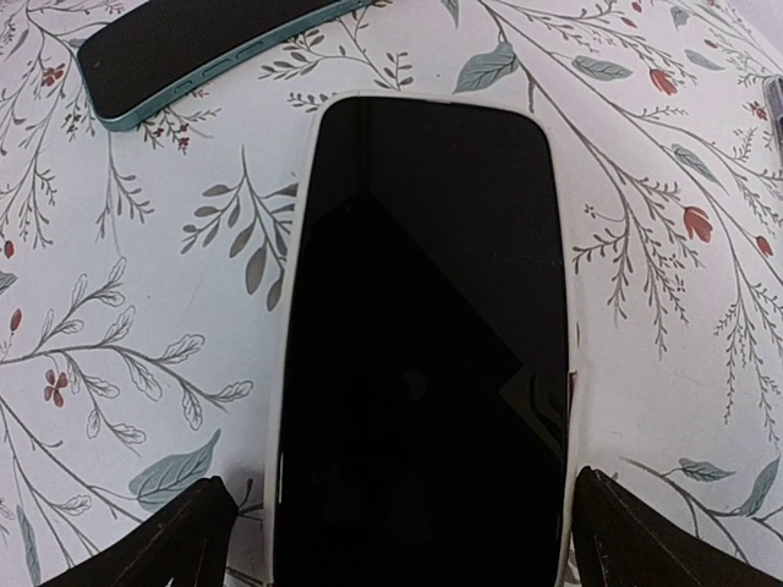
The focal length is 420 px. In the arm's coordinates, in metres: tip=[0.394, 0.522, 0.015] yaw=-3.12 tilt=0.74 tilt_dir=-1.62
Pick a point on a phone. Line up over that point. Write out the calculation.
Phone: pixel (169, 45)
Spot straight below the gripper: (398, 504)
Error right in the image ≈ -0.086 m
Error up in the image ≈ 0.154 m
Image right, in the arm's axes = (cos(yaw), sin(yaw)) = (cos(-3.12), sin(-3.12)) = (-1.000, -0.022)
Image up, in the arm's axes = (-sin(yaw), cos(yaw)) = (0.022, -1.000)
Move = error right * image right + error up * image up = -0.086 * (-1.000, -0.022) + 0.154 * (0.022, -1.000) = (0.089, -0.152) m
New position = tip + move = (0.394, 0.522) + (0.089, -0.152) = (0.483, 0.370) m
Distance to move = sqrt(0.089^2 + (-0.152)^2) = 0.176 m
Lined up before moving (within 0.02 m)? 0.176 >= 0.02, so no
